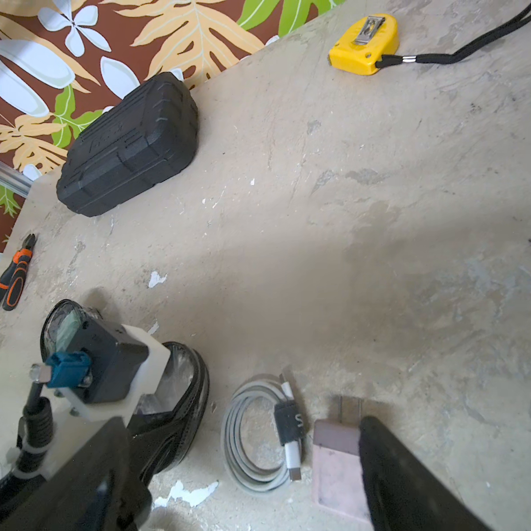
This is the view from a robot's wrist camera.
**Question:** Work out how long the case is. (in m)
**Answer:** 0.251

**Question:** i need the depth for the case
(in m)
**Answer:** 0.388

